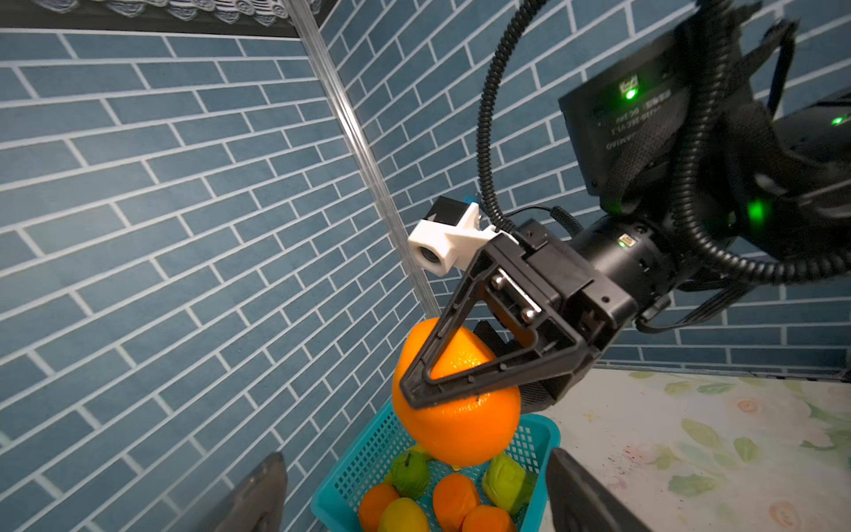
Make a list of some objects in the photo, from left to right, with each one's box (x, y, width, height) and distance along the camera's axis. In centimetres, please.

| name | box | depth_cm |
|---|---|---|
| turquoise plastic basket | [311, 402, 249, 130] | 52.6 |
| green fruit | [389, 451, 41, 48] | 52.3 |
| green fruit | [482, 453, 55, 63] | 43.6 |

